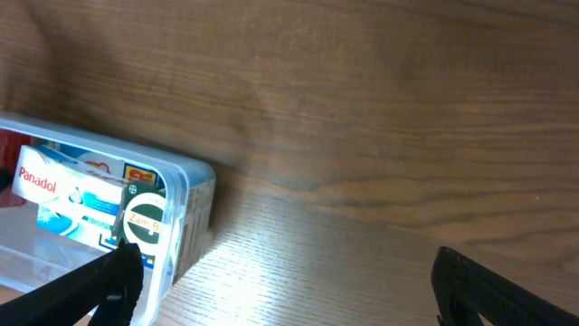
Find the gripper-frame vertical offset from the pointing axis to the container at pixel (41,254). down: 15.9 cm
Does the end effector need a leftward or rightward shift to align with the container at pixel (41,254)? left
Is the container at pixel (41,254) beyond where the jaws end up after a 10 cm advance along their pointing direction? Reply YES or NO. YES
